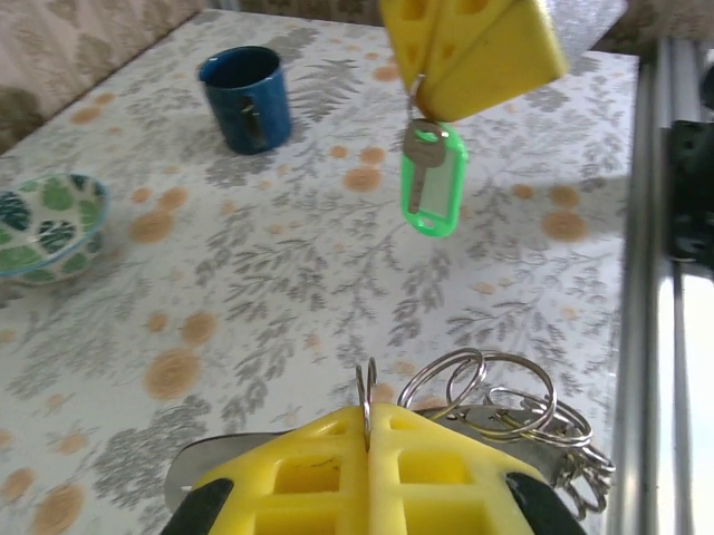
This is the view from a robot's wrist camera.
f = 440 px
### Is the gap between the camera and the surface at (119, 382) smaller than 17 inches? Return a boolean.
true

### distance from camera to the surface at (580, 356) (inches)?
That's 12.6 inches.

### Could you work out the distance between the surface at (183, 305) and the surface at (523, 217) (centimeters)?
About 31.9 centimeters.

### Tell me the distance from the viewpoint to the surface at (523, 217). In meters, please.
Maybe 0.408 meters.

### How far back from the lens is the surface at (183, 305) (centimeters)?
Roughly 37.4 centimeters.

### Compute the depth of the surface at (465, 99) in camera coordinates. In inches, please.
The camera is 4.8 inches from the surface at (465, 99).

